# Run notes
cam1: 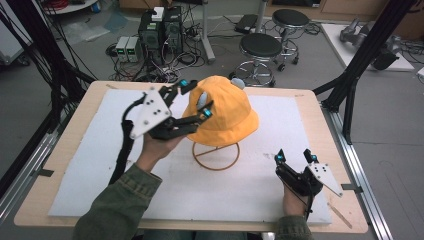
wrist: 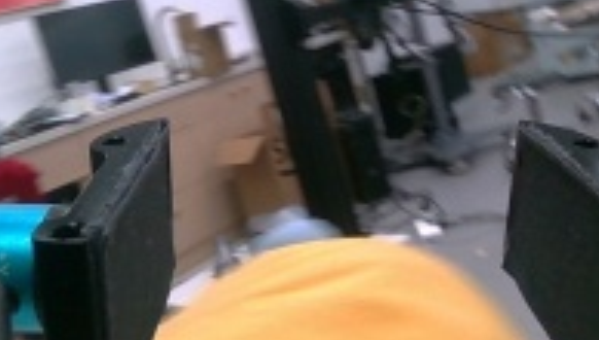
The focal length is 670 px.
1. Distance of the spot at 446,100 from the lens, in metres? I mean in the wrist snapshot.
around 4.11 metres
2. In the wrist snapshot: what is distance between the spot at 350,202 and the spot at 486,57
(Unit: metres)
around 3.57 metres
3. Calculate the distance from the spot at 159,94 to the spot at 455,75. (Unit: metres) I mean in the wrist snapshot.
around 2.02 metres
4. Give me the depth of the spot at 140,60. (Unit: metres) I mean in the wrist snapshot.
around 3.54 metres
